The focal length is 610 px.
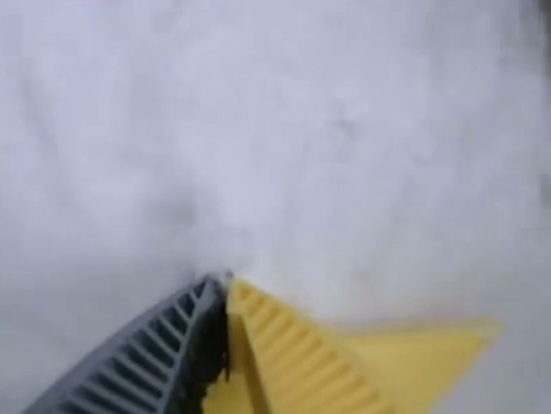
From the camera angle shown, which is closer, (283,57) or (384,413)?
(384,413)

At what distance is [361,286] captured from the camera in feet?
0.439

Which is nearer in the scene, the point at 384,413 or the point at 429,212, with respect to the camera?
the point at 384,413

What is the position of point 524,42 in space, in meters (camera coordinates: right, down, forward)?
(0.052, -0.035, 0.129)

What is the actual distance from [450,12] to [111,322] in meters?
0.098

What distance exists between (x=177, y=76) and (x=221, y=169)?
2.2 centimetres

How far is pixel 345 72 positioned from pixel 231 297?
0.172ft

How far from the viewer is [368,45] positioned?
0.128 m

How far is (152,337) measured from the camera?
0.339 feet

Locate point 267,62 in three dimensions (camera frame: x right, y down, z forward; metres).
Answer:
(-0.002, -0.030, 0.127)

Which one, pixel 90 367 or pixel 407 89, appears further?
pixel 407 89

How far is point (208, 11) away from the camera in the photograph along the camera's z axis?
0.126 m

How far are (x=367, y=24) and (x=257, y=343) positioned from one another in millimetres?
69

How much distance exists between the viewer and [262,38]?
12.7cm

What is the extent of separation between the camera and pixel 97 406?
0.090 m

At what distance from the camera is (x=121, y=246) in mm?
131

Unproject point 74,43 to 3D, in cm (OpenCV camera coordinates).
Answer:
(-4.2, -3.4, 12.5)

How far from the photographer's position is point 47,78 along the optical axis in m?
0.126

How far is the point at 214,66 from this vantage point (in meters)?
0.127

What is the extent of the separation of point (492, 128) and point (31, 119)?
0.098 meters

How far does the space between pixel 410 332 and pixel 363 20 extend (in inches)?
2.65
